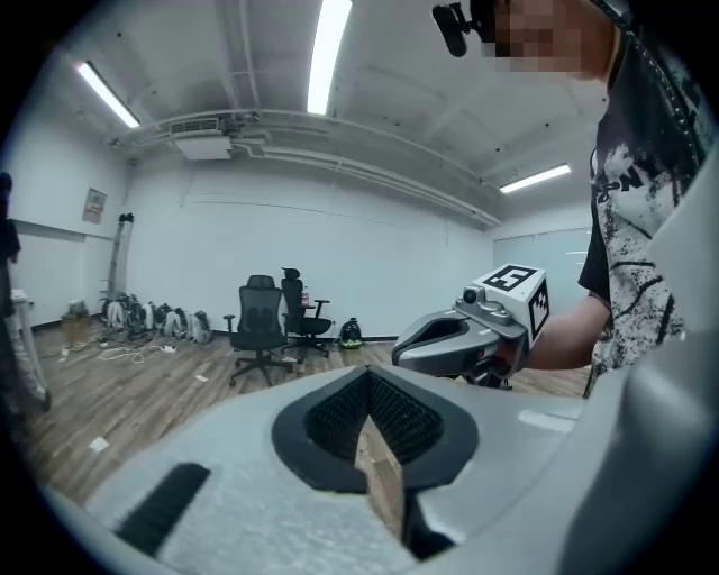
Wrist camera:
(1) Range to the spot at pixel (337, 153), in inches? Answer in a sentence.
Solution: From the viewpoint of this photo, the spot at pixel (337, 153) is 94.0 in away.
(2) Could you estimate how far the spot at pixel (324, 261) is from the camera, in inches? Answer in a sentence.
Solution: The spot at pixel (324, 261) appears at a camera distance of 103.9 in.
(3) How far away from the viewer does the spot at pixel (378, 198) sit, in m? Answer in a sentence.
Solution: The spot at pixel (378, 198) is at a depth of 2.901 m.
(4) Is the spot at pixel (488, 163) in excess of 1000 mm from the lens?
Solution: yes
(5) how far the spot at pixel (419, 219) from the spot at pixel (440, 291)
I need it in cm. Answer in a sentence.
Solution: The spot at pixel (419, 219) and the spot at pixel (440, 291) are 153.4 cm apart.
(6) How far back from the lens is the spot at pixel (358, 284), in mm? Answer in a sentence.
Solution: The spot at pixel (358, 284) has a depth from the camera of 2829 mm.
